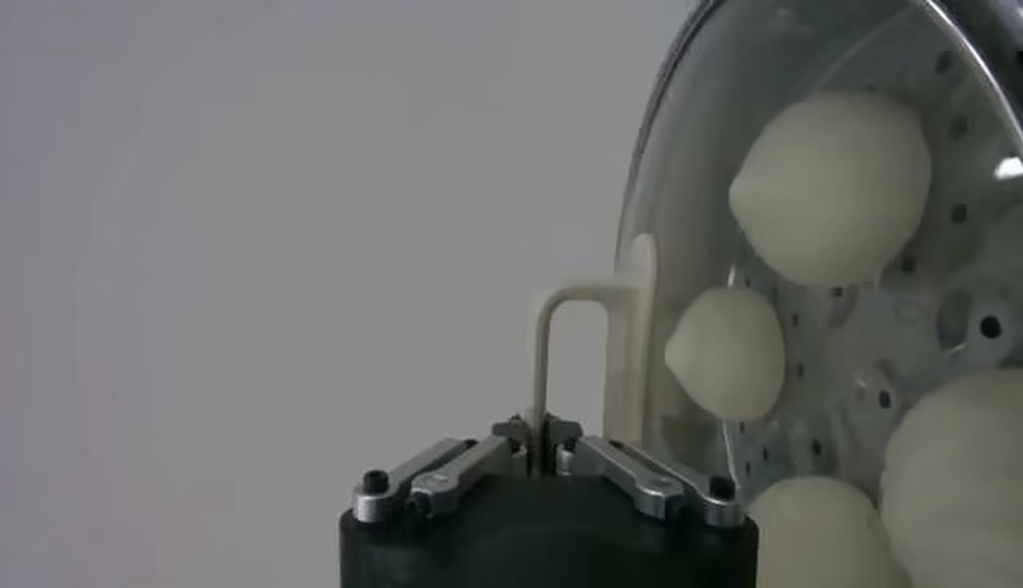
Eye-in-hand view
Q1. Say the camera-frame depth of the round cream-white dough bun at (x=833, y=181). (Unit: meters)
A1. approx. 0.185 meters

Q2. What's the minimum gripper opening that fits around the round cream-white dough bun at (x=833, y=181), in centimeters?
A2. approx. 6.4 centimeters

